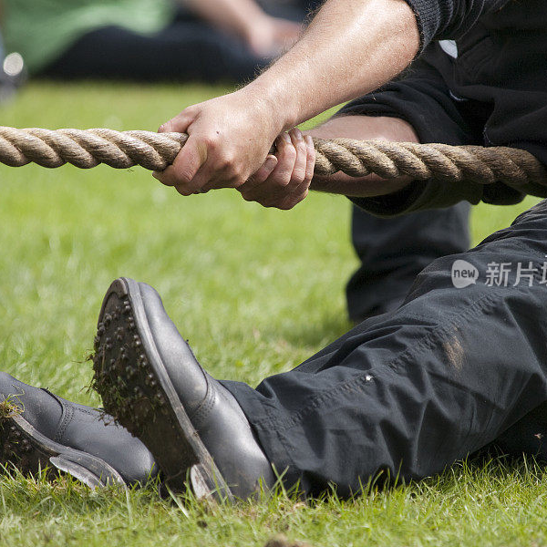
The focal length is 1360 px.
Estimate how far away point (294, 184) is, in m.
1.814
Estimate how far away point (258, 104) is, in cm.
167.2
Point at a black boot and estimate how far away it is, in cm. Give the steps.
Location: (173, 398)
Edges: (104, 298), (242, 497)
Size in pixels = sqrt((242 - 104)^2 + (497 - 298)^2) = 242 px
True size: about 27.2 cm
Depth = focal length * true size / size in pixels = 1360 * 27.2 / 242 = 152.9 cm
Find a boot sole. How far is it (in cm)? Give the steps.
Location: (149, 394)
Edges: (105, 295), (198, 496)
Size in pixels = sqrt((198 - 105)^2 + (496 - 295)^2) = 221 px
True size: about 24.8 cm
Depth = focal length * true size / size in pixels = 1360 * 24.8 / 221 = 152.6 cm
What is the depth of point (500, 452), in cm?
178.4
